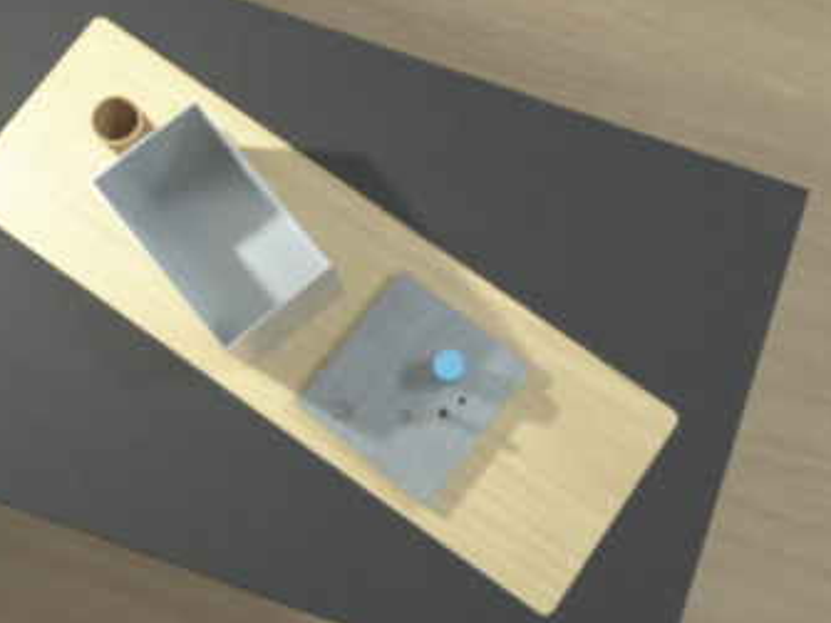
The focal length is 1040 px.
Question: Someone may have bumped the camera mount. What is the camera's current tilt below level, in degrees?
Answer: 80 deg

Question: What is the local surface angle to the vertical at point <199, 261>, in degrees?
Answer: 90 deg

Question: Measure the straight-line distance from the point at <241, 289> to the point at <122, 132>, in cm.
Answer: 18 cm

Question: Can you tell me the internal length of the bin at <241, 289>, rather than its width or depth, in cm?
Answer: 18 cm

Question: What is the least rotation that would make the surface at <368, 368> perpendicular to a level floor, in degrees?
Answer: 90 deg

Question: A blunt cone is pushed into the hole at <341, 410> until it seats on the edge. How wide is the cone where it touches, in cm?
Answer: 2 cm

